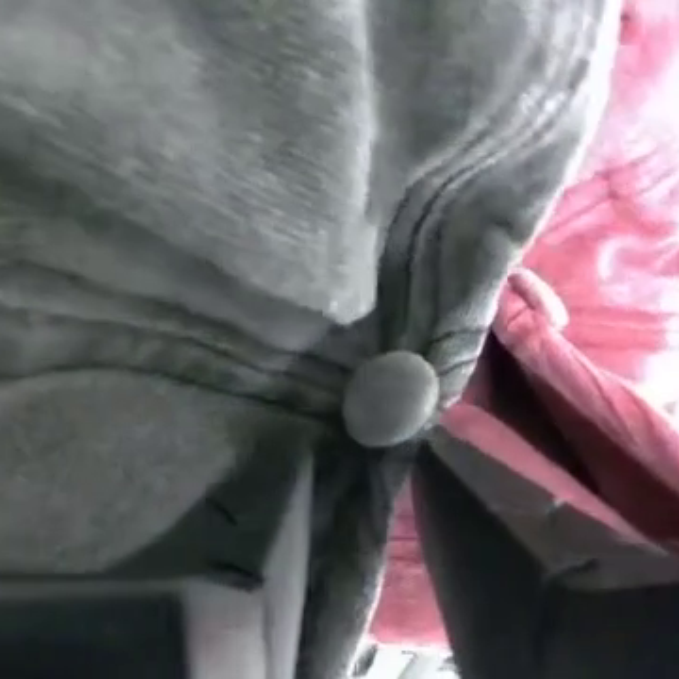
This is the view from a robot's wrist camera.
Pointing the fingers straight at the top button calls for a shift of 4mm right and 13mm up.
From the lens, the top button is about 96mm away.
